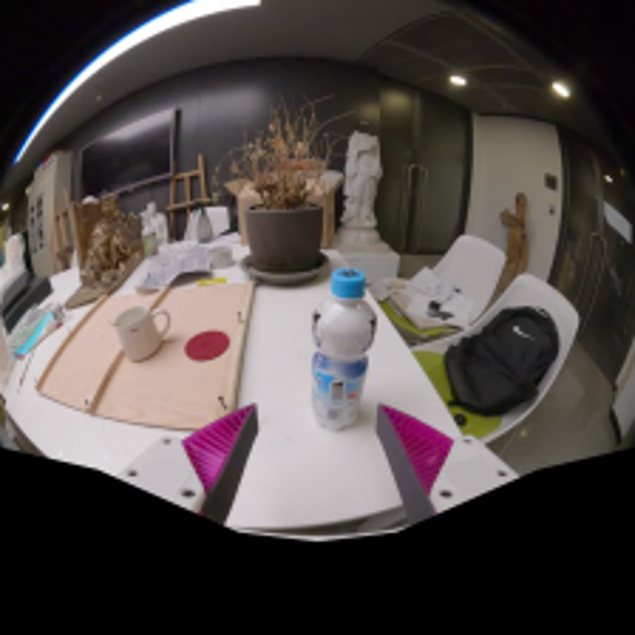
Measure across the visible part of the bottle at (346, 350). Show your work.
Physical span ≈ 4.7 cm
Endpoints: (318, 350), (367, 350)
Span in pixels = 367 - 318 = 49 px
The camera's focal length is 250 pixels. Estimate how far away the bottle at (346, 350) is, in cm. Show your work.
Depth = focal length × physical span / span in pixels = 250 × 4.7 / 49 = 24.0 cm
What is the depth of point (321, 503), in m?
0.21
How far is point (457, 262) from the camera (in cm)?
121.0
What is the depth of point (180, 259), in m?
0.84
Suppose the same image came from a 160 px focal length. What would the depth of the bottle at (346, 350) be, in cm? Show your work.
Depth = focal length × physical span / span in pixels = 160 × 4.7 / 49 = 15.3 cm
